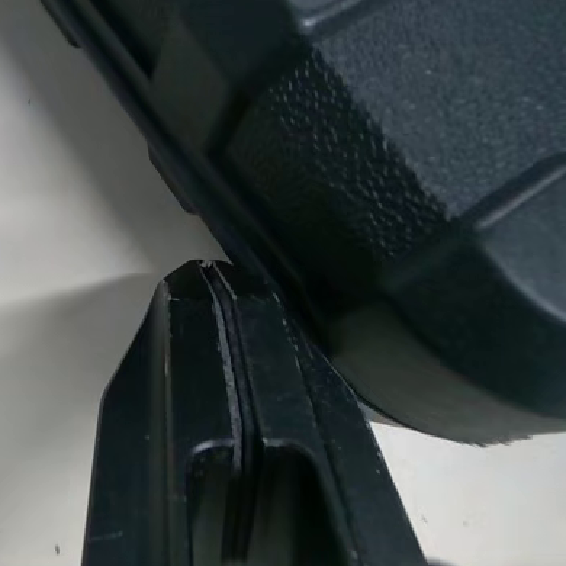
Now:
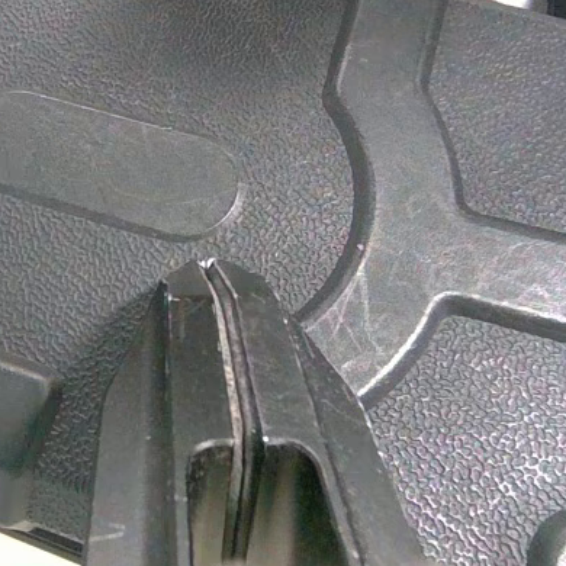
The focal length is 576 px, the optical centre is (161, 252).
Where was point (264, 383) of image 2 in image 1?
on the gripper
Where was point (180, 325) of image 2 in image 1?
on the gripper
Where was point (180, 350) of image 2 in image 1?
on the gripper
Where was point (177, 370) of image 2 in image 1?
on the gripper
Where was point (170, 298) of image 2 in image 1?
on the gripper
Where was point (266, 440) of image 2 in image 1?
on the gripper
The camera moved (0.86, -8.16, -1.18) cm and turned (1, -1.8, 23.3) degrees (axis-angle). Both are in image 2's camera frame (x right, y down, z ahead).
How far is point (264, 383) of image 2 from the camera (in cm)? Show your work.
Same point in image 1: it moves with the camera, so can't triangulate
Estimated depth ≈ 6.5 cm
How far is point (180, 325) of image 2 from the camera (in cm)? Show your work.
Same point in image 1: it moves with the camera, so can't triangulate
Estimated depth ≈ 7.4 cm
